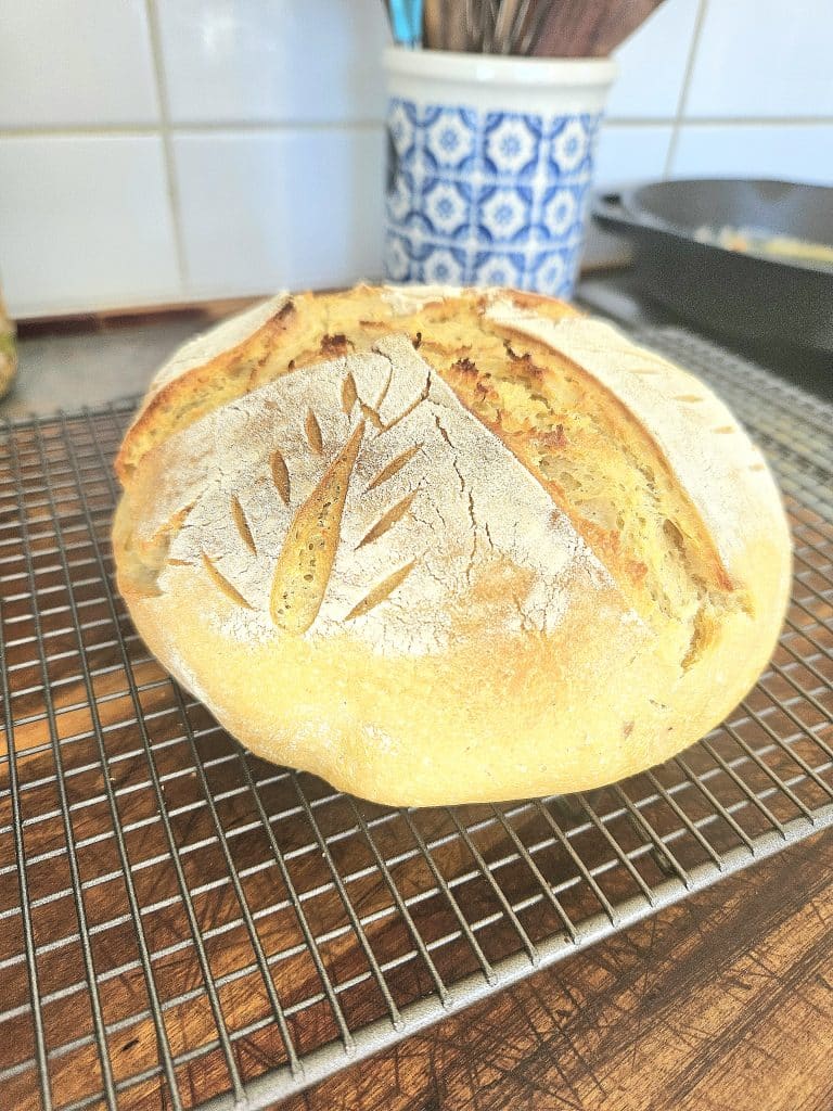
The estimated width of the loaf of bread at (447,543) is 0.230 m.
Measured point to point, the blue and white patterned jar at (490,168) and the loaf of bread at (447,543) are 0.283 m apart.
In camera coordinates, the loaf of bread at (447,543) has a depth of 0.349 m.
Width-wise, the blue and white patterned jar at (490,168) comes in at 0.120 m.
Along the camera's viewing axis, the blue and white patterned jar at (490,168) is 0.551 m out.
